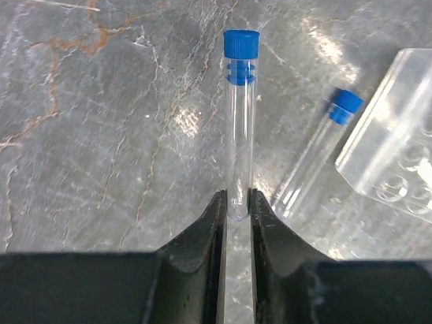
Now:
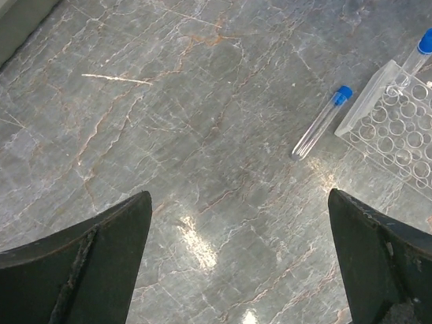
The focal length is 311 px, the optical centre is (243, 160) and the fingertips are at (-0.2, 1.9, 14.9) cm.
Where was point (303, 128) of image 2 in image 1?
[286, 166]
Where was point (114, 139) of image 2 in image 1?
[7, 235]
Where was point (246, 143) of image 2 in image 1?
[201, 204]
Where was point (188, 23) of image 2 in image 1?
[33, 13]
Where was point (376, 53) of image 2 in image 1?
[407, 3]
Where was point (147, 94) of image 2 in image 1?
[21, 162]
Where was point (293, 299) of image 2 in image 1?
out of view
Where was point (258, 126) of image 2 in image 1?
[214, 177]
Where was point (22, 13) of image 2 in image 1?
out of view
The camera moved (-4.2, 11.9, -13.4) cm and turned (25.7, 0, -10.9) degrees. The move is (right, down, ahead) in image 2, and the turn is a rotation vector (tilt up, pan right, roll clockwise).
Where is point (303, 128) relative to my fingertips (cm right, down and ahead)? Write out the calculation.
Match in image 1: (286, 166)
Lens distortion: small
Without the rotation = (286, 166) rotated by (-25.7, 0, 10.9) degrees = (275, 326)
Shift in y = 326 − 128 = 198 px
Pixels from centre = 326 − 160 = 166 px
Depth = (focal length × move down − pixels from centre × move ahead) / shift = (311 × 11.9 − 166 × (-13.4)) / 198 = (3700.9 − (-2224.4)) / 198 = 5925.3 / 198 = 29.9 cm
Right of the camera = (x − centre x) × depth / focal length = (303 − 243) × 29.9 / 311 = 5.8 cm
Down from the camera = (y − centre y) × depth / focal length = (128 − 160) × 29.9 / 311 = -3.1 cm
Offset = (right, down, depth) − fingertips = (5.8, -3.1, 29.9) − (-0.2, 1.9, 14.9) = (6.0, -5.0, 15.0) cm
Between the fingers? no
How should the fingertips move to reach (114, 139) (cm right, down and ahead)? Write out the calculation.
Match in image 1: (7, 235)
Lens distortion: small
Without the rotation = (7, 235) rotated by (-25.7, 0, 10.9) degrees = (-69, 350)
Shift in y = 350 − 139 = 211 px
Pixels from centre = 350 − 160 = 190 px
Depth = (focal length × move down − pixels from centre × move ahead) / shift = (311 × 11.9 − 190 × (-13.4)) / 211 = (3700.9 − (-2546)) / 211 = 6246.9 / 211 = 29.6 cm
Right of the camera = (x − centre x) × depth / focal length = (114 − 243) × 29.6 / 311 = -12.3 cm
Down from the camera = (y − centre y) × depth / focal length = (139 − 160) × 29.6 / 311 = -2.0 cm
Offset = (right, down, depth) − fingertips = (-12.3, -2.0, 29.6) − (-0.2, 1.9, 14.9) = (-12.1, -3.9, 14.7) cm
Between the fingers? no
